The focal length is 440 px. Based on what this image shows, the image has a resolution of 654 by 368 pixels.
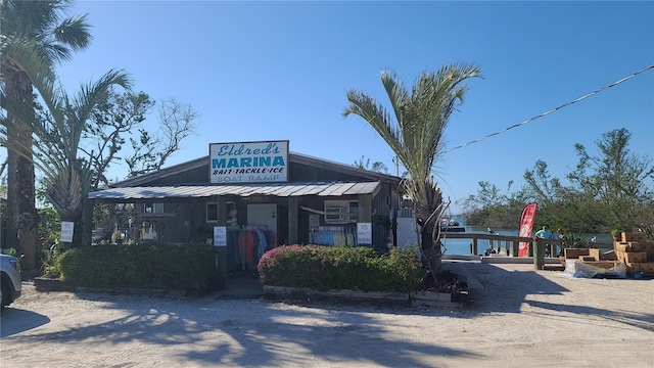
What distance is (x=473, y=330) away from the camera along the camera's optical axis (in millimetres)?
6691

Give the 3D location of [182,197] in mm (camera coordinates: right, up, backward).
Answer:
(-3696, -353, -11188)

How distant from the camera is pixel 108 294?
992cm

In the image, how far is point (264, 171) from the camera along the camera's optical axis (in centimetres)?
1315

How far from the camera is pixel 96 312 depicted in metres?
8.31

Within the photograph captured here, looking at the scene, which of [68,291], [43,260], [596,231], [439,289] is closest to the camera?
[439,289]

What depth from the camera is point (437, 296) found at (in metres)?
8.34

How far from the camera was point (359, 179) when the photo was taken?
41.0ft

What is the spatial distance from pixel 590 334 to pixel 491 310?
2.00 meters

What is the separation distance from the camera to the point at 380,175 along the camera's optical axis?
12.3 metres

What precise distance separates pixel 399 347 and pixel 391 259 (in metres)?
2.91

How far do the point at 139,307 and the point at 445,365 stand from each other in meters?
6.29

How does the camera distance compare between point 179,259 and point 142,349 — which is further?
point 179,259

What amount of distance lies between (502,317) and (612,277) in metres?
6.34

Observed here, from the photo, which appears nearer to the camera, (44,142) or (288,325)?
(288,325)

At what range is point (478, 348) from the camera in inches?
228

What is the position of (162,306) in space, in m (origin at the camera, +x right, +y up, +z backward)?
(-3.29, -2.45, -8.77)

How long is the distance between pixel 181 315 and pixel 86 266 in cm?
374

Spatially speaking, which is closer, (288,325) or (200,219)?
(288,325)

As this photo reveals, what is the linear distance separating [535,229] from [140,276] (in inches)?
1168

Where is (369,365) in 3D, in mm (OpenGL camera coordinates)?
(499, -2135, -5152)

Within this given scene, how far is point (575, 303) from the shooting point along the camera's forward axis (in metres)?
8.70

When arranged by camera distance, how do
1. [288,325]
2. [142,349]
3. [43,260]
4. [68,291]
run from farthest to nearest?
[43,260] → [68,291] → [288,325] → [142,349]
